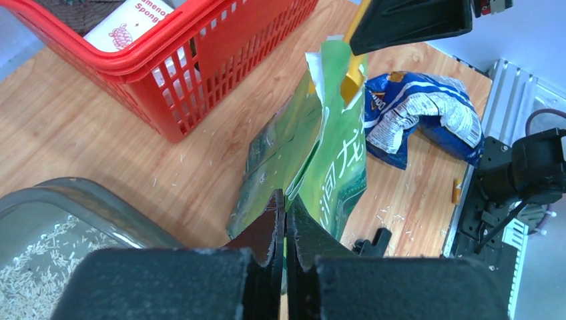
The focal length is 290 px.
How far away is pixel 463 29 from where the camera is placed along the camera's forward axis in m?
0.178

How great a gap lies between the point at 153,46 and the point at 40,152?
0.318 m

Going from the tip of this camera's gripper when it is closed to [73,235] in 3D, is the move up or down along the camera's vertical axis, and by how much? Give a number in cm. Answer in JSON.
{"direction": "down", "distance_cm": 7.6}

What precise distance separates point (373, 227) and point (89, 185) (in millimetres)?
384

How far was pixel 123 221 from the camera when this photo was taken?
306mm

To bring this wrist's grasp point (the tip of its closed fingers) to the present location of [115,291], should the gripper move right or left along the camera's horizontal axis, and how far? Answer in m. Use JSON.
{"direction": "left", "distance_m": 0.017}

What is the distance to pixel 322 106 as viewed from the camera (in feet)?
0.516

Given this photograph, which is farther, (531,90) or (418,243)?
(531,90)

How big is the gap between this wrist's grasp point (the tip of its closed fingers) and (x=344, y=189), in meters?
0.104

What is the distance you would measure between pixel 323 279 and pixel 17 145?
20.75 inches

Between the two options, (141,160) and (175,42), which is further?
(141,160)

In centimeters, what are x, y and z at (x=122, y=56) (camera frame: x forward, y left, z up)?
(20.2, 11.7, 7.5)

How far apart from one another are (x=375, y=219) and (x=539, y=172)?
0.219 metres

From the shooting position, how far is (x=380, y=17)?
0.196 meters

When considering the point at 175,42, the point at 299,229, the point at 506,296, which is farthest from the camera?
the point at 506,296

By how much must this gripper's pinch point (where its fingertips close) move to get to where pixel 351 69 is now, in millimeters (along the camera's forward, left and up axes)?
(70, -50, 88)

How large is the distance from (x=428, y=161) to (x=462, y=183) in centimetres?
7.1

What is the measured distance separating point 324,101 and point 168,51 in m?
0.147

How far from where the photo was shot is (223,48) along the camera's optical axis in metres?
0.336

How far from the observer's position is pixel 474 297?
3.0cm

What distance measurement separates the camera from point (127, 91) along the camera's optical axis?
27.0 cm

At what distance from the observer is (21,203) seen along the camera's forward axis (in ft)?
0.882

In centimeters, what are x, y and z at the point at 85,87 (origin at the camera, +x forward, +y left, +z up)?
(44.1, 31.3, 11.7)

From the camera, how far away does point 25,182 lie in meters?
0.383

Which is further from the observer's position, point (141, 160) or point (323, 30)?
point (323, 30)

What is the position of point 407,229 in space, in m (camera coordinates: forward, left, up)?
(0.451, -0.187, -0.104)

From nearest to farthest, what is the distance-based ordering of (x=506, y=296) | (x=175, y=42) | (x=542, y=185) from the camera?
(x=175, y=42)
(x=542, y=185)
(x=506, y=296)
